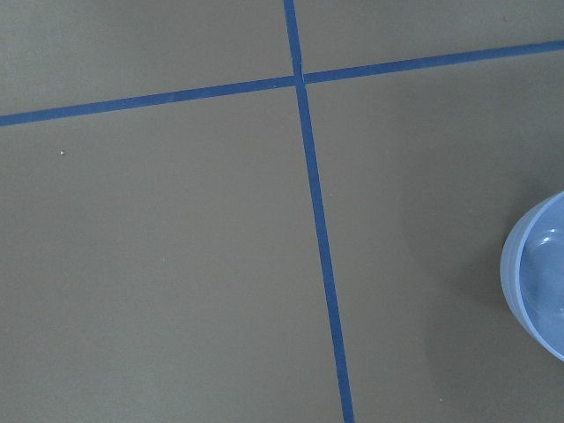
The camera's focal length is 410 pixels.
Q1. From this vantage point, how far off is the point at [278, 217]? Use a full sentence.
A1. From the lens, the point at [278, 217] is about 389 millimeters away.

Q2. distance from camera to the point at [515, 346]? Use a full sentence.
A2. From where the picture was taken, the point at [515, 346] is about 388 millimeters away.

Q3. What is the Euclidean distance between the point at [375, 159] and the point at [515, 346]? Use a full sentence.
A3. The point at [515, 346] lies at a distance from the point at [375, 159] of about 223 millimeters.

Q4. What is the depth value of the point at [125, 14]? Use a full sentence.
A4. The distance between the lens and the point at [125, 14] is 392 millimeters.

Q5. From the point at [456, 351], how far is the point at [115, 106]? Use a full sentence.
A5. The point at [456, 351] and the point at [115, 106] are 399 millimeters apart.

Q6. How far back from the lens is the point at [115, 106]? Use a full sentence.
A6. The image puts the point at [115, 106] at a depth of 390 millimeters.

